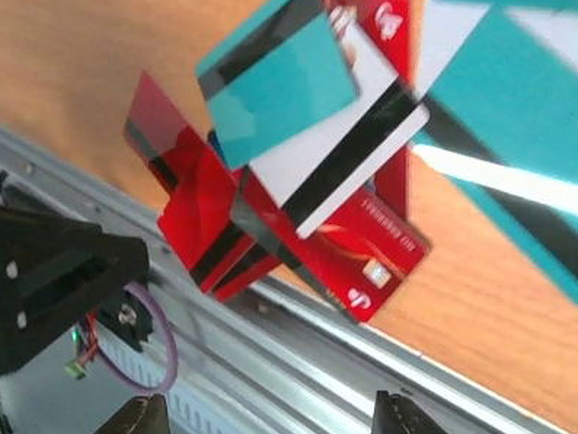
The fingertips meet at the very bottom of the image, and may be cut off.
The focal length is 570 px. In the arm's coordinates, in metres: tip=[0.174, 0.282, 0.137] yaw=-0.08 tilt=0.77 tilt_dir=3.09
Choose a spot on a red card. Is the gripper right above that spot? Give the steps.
Red card: at (382, 9)
Spot straight below the gripper: (560, 198)
Gap right in the picture ≈ -0.069 m
Gap up in the picture ≈ 0.050 m
Picture right, in the arm's axes = (cos(yaw), sin(yaw)) = (cos(-0.08), sin(-0.08)) = (0.997, -0.080)
Picture up, in the arm's axes = (-sin(yaw), cos(yaw)) = (0.080, 0.997)
Move = gap right · picture right + gap up · picture up = -0.069 · (0.997, -0.080) + 0.050 · (0.080, 0.997) = (-0.065, 0.055) m
Target = tip + move = (0.174, 0.282) + (-0.065, 0.055) = (0.109, 0.337) m
Length of the move = √((-0.065)² + 0.055²) = 0.085 m
Lined up (within 0.02 m)? 0.085 ≥ 0.02, so no
